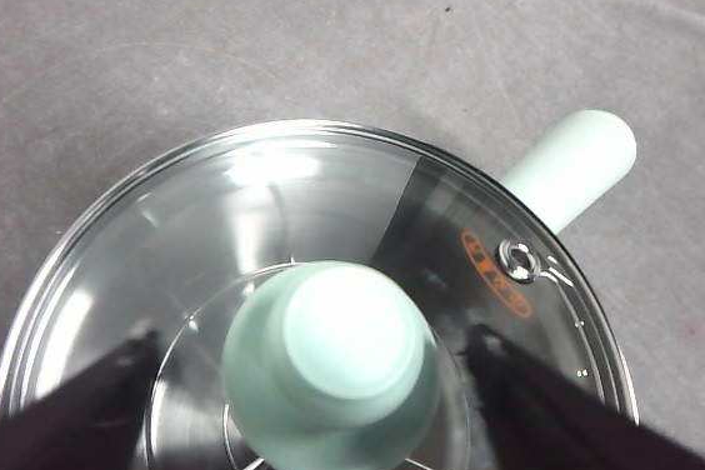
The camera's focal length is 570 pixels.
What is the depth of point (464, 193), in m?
0.176
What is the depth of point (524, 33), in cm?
41.2
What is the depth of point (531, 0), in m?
0.429
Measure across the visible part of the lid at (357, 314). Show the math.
Actual size ≈ 15.4 cm
Edges: (18, 314), (603, 314)
Size in the image = 603 - 18 = 585 px
